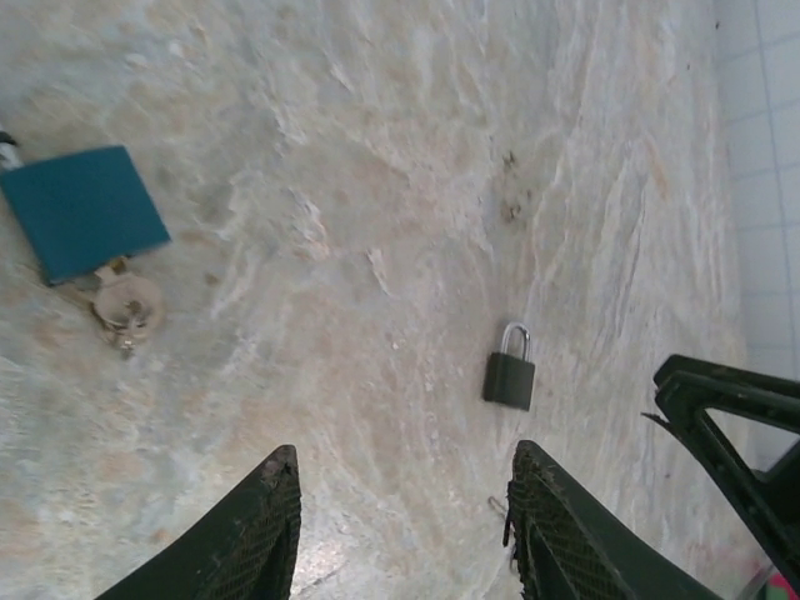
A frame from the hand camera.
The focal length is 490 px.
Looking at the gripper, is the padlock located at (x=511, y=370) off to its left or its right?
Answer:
right
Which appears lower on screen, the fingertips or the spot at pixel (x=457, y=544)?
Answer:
the spot at pixel (x=457, y=544)
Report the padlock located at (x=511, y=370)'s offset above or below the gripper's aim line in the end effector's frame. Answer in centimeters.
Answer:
down by 8.8 centimeters
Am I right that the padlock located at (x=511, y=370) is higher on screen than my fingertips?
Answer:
yes
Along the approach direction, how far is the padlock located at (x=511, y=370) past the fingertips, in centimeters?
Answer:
15.8 centimeters
